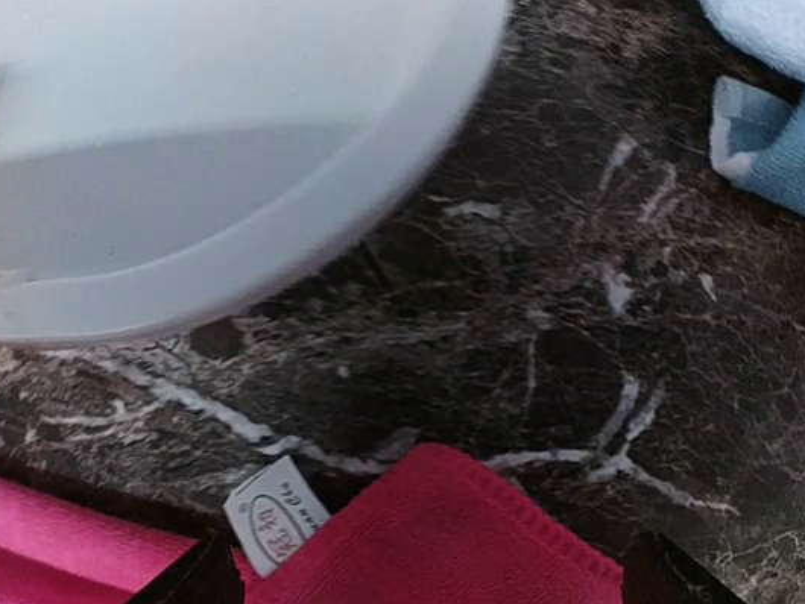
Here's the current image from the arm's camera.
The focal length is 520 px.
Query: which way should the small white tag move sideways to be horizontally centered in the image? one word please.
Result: right
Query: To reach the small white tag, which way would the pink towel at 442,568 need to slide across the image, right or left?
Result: left
